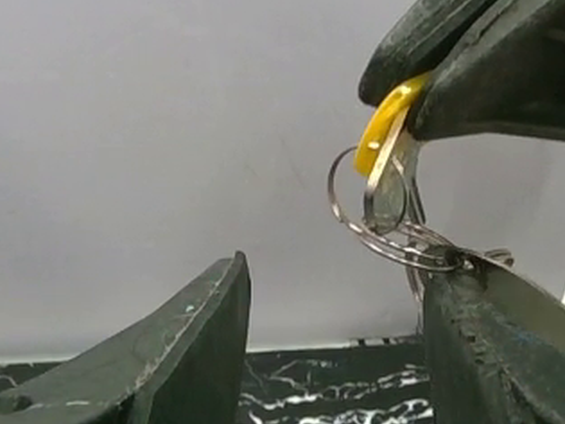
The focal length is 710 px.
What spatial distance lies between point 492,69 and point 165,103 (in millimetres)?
585

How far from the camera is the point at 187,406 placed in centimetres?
9.8

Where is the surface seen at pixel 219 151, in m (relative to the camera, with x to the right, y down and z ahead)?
(-0.062, -0.061, 0.716)

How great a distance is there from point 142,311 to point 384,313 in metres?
0.275

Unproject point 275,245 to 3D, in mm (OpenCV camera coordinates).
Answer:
(-6, 36, 769)

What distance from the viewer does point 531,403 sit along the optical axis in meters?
0.074

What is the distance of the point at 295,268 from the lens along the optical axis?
2.572ft

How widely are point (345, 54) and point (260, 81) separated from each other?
0.281 feet

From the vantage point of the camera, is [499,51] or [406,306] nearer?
[499,51]

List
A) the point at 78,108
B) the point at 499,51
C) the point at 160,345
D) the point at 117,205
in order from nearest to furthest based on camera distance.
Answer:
the point at 160,345
the point at 499,51
the point at 78,108
the point at 117,205

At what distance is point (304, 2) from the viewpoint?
650 millimetres

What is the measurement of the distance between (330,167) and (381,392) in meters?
0.234

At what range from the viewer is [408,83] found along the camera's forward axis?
12.8cm

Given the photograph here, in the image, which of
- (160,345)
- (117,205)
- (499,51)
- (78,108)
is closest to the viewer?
(160,345)

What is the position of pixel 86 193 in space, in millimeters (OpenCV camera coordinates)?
(-196, -20, 729)

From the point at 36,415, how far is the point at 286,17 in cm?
61.9

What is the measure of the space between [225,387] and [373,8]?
1.903 ft

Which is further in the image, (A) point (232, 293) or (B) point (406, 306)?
(B) point (406, 306)

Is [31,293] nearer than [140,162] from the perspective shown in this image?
No

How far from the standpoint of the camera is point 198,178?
72.8cm

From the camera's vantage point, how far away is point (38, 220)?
0.741m

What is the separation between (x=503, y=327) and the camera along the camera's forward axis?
10.1cm

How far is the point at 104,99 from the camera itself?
684 millimetres
